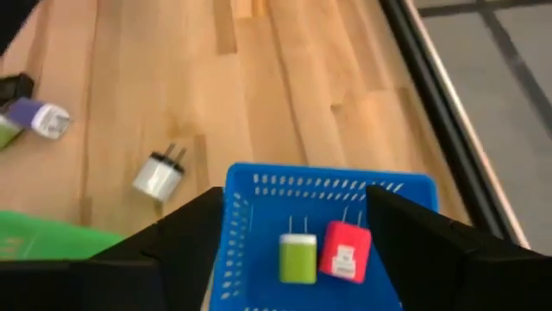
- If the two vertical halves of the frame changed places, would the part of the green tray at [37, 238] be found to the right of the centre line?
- Yes
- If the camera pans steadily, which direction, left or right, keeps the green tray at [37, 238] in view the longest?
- Left
